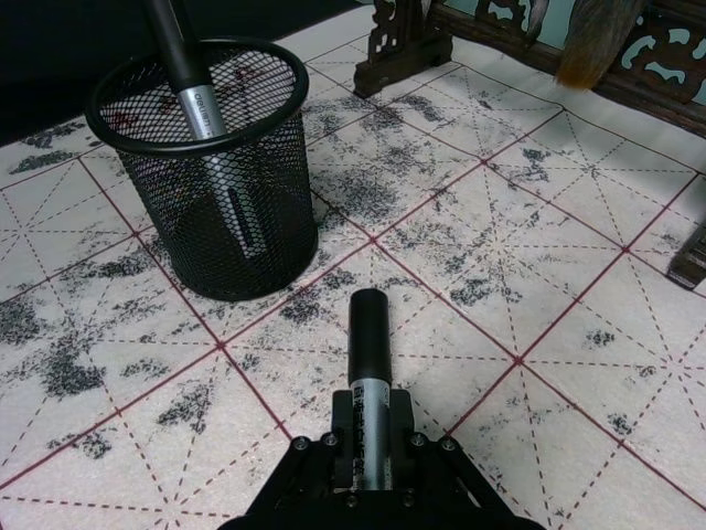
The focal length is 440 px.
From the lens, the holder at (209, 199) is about 17.2cm away.
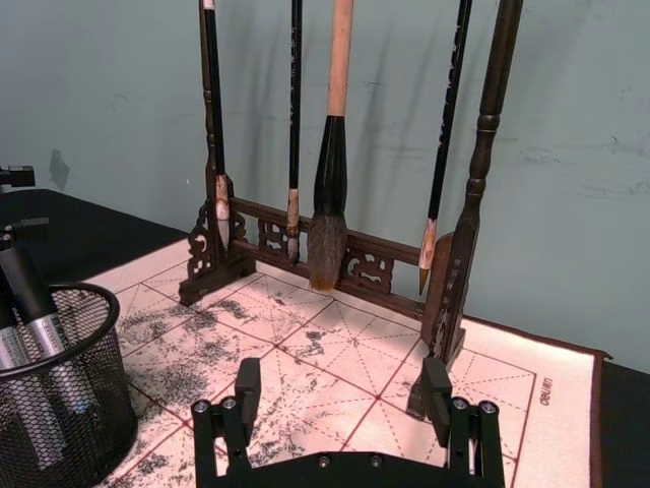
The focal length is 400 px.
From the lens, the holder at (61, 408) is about 20.8cm away.
